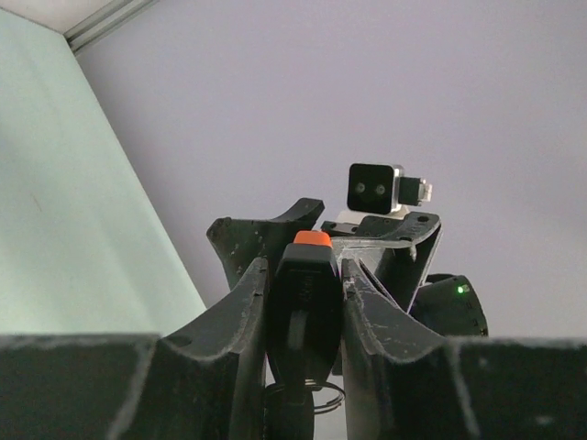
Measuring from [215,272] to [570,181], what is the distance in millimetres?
685

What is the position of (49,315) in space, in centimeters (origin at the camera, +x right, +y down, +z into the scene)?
(-27.7, 10.9, 45.9)

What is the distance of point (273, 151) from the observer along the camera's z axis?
0.758 meters

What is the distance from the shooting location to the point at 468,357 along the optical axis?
3.4 cm

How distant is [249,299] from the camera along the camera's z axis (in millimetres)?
103

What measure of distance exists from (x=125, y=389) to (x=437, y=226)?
255 millimetres

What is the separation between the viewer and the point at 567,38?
0.638 metres

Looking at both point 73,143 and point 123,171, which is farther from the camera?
point 123,171

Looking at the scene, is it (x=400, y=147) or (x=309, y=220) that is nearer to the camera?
(x=309, y=220)

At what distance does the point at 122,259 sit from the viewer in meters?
0.613

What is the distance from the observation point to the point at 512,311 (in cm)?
71.9

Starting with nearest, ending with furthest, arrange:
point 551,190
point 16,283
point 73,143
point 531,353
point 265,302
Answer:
point 531,353
point 265,302
point 16,283
point 73,143
point 551,190

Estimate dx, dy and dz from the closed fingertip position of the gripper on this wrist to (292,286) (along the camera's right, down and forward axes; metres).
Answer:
(-0.007, 0.001, -0.031)

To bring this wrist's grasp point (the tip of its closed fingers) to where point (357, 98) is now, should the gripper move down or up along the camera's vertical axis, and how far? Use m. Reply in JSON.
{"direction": "up", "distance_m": 0.241}

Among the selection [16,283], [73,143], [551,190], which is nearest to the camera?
[16,283]

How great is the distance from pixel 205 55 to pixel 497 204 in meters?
0.610

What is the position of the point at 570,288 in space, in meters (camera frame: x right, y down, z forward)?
(0.509, 0.126, 0.694)

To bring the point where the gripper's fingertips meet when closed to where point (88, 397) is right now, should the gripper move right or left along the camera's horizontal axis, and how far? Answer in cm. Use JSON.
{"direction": "left", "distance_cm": 2.3}

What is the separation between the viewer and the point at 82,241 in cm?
55.5

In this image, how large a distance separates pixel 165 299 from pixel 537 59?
29.60 inches

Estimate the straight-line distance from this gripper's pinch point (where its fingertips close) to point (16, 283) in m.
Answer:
0.427

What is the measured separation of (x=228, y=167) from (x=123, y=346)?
75.8 centimetres

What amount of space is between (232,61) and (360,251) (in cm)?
63.9

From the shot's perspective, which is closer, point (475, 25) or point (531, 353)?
point (531, 353)

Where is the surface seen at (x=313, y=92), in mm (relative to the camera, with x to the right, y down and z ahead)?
(37, -237, 729)

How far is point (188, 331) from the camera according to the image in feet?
0.275

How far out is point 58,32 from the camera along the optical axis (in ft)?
2.390
